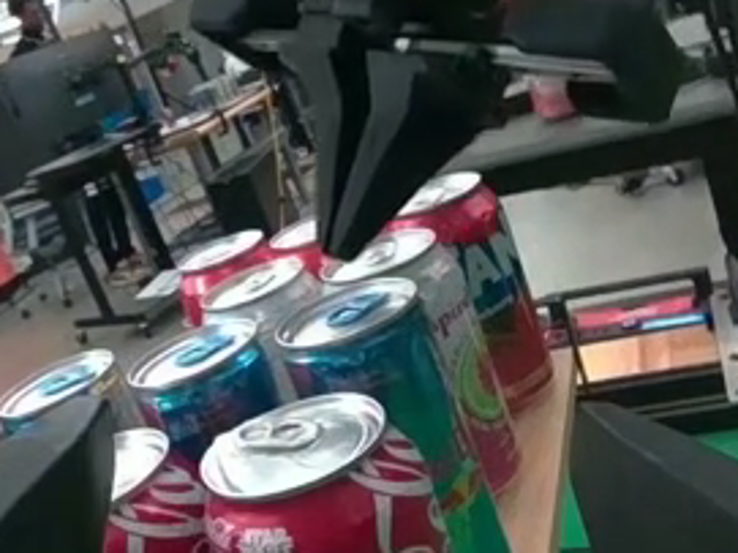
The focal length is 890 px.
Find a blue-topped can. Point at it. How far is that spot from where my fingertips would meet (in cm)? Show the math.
Where the fingertips would meet: pixel (345, 437), depth ≈ 11.0 cm
Blue-topped can: pixel (205, 388), depth ≈ 30.5 cm
Forward = object depth - fingertip depth = 30.5 - 11.0 = 19.5 cm
Right of the fingertips ≈ -3.0 cm
Down from the fingertips ≈ 1.7 cm
Total distance = sqrt(forward^2 + right^2 + down^2) = sqrt(19.5^2 + (-3.0)^2 + 1.7^2) = 19.8 cm
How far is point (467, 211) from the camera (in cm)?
45.0
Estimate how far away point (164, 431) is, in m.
0.309
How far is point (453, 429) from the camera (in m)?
0.308
